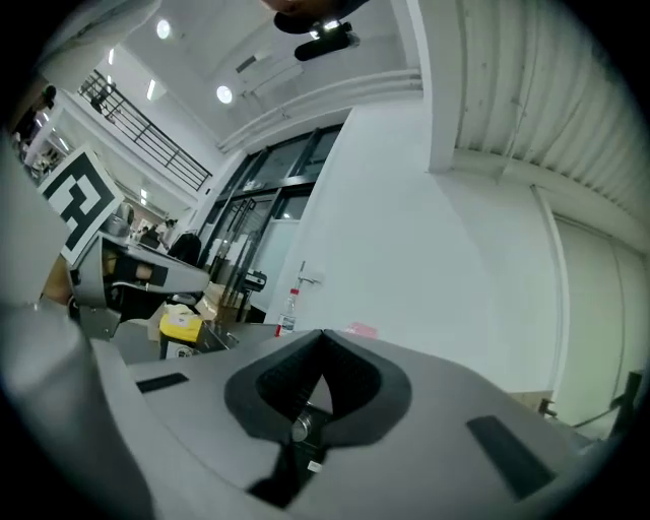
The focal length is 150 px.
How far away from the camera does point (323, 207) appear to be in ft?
4.717

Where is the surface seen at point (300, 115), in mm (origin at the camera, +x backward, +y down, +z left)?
(-2827, -3330, 574)

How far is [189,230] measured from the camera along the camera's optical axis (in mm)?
3006

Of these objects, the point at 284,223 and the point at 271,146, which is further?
the point at 271,146

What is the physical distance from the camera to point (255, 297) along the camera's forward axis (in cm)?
182.6

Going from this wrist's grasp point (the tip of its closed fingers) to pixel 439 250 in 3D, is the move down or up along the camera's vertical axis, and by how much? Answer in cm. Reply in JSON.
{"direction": "up", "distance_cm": 9.8}

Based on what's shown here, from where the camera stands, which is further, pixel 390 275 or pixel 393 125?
pixel 393 125

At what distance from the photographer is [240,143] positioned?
3791mm

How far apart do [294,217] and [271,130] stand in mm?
3125

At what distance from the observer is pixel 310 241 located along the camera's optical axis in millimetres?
1353

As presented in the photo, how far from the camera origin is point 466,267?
79.0 centimetres

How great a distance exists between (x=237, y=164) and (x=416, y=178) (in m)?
4.756

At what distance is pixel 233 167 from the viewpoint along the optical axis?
3692 mm

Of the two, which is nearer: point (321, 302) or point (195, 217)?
point (321, 302)

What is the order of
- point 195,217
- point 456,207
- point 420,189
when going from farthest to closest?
point 195,217
point 420,189
point 456,207

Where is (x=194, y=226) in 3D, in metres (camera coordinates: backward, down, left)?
(-3.113, -0.744, 3.229)

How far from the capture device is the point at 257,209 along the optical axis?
2533 millimetres

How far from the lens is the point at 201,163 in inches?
144.61

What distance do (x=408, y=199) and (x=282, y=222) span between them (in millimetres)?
1620

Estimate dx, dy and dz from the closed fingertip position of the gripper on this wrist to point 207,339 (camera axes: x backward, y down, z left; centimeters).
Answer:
(-29.1, 22.0, 37.7)

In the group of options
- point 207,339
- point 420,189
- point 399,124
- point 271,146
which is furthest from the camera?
point 271,146

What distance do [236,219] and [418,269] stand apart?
2920mm

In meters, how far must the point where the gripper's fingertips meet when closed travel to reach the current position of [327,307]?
1.020

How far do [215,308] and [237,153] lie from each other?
15.524ft

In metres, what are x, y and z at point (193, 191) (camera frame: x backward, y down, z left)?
(-3.587, -1.974, 3.946)

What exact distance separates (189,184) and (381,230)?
5.516 m

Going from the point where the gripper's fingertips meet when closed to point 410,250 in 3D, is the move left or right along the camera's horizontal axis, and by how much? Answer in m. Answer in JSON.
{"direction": "right", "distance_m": 0.605}
